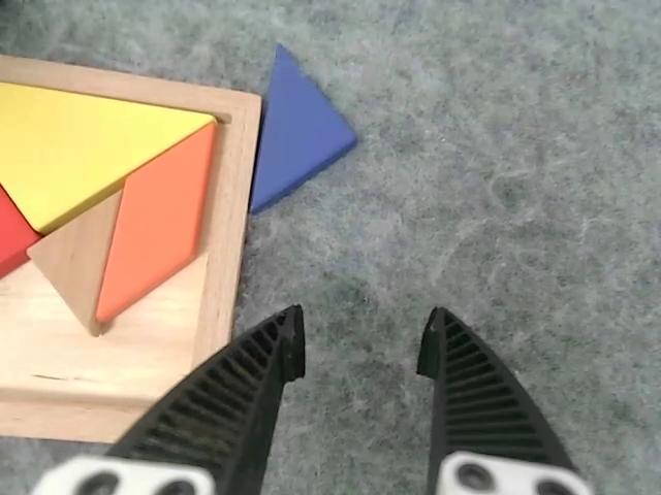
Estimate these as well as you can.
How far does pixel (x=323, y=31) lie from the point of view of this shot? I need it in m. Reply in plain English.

Pixel (x=323, y=31) lies at roughly 0.190 meters from the camera.

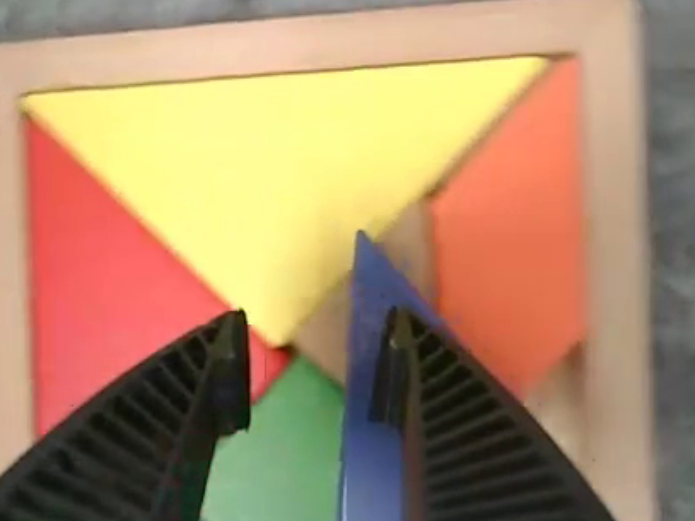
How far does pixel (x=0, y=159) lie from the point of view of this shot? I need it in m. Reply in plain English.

Pixel (x=0, y=159) lies at roughly 0.146 meters from the camera.

